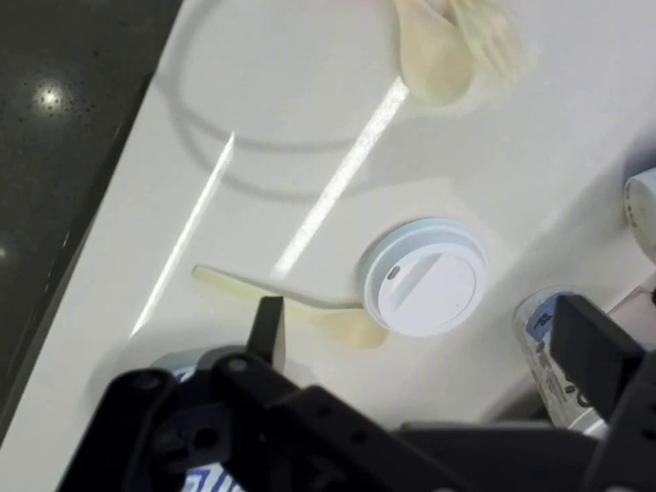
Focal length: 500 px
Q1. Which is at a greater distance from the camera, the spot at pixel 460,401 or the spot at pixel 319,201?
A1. The spot at pixel 460,401.

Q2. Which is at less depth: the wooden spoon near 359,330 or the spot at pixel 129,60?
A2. The wooden spoon near 359,330.

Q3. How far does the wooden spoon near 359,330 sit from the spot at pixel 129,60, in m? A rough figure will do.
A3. 1.00 metres.

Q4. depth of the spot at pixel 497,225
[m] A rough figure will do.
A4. 0.34 metres.

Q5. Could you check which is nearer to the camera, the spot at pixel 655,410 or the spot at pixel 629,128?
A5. The spot at pixel 655,410.

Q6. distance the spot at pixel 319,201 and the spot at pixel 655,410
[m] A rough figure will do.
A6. 0.24 metres.

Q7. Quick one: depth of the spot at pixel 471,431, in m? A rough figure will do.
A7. 0.10 metres.

